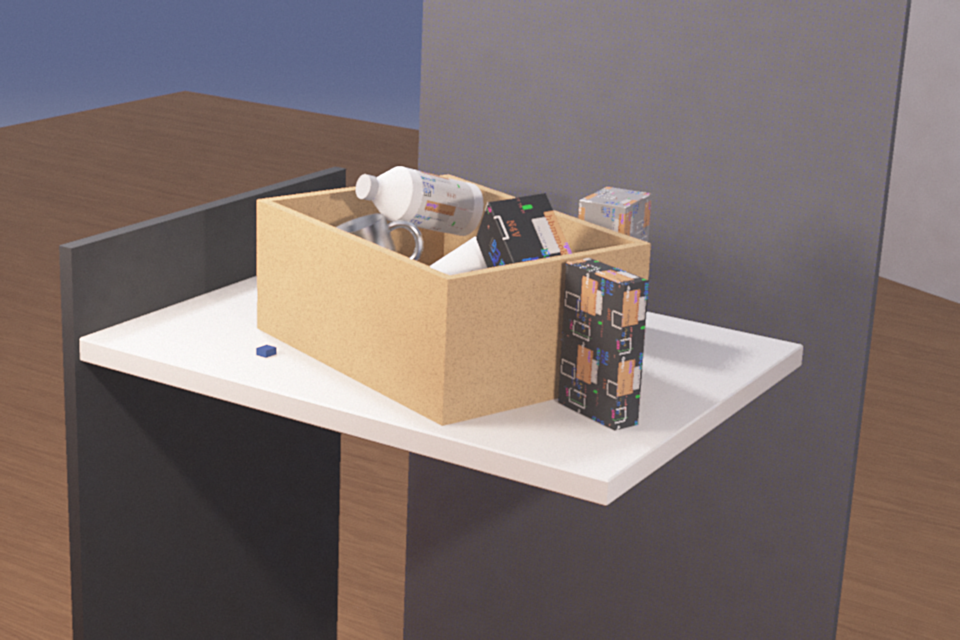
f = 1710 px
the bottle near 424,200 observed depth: 2.13 m
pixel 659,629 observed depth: 2.74 m
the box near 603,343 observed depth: 1.90 m
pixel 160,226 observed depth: 2.22 m
